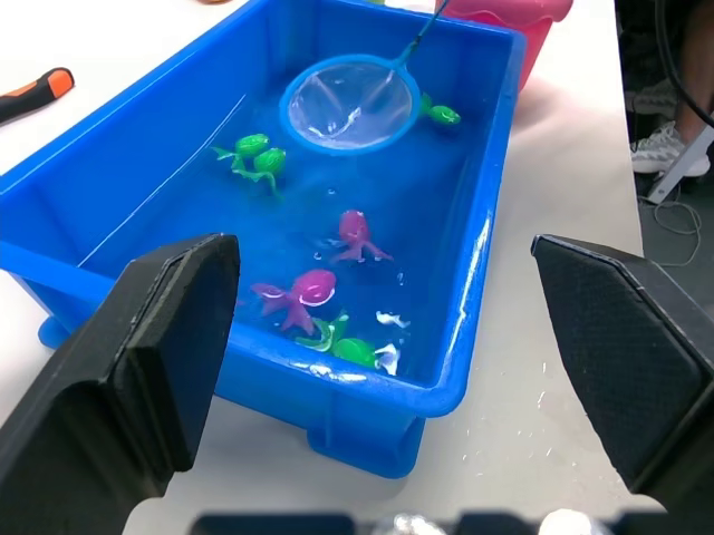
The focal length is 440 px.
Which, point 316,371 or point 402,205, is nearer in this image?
point 316,371

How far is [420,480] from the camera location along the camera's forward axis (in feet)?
0.602

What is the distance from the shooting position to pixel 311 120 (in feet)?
0.803

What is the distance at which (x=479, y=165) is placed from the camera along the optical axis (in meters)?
0.220

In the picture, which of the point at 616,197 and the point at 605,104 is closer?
the point at 616,197

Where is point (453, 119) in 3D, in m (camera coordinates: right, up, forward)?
(0.076, 0.112, 0.338)

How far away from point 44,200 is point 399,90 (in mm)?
184

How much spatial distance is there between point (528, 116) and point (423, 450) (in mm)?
303

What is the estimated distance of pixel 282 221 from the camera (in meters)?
0.255

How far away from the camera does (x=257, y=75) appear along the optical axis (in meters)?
0.324

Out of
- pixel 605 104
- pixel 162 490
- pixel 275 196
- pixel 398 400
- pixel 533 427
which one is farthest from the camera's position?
pixel 605 104

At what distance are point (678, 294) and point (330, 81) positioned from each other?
8.81 inches

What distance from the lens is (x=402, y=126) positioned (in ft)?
0.778

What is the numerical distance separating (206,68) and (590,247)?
0.260m

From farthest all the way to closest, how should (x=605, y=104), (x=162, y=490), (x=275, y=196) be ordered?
1. (x=605, y=104)
2. (x=275, y=196)
3. (x=162, y=490)

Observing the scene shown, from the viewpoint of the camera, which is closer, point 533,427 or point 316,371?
point 316,371

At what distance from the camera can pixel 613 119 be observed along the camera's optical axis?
39.1cm

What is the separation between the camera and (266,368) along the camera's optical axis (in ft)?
0.502

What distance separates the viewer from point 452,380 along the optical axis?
0.136 meters

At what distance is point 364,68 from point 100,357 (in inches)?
9.15

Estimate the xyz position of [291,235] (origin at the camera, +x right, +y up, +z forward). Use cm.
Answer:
(-3.6, 1.7, 24.9)

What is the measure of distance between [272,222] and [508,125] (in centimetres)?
14.1

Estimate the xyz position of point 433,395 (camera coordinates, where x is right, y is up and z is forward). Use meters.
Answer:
(0.024, -0.040, 0.133)
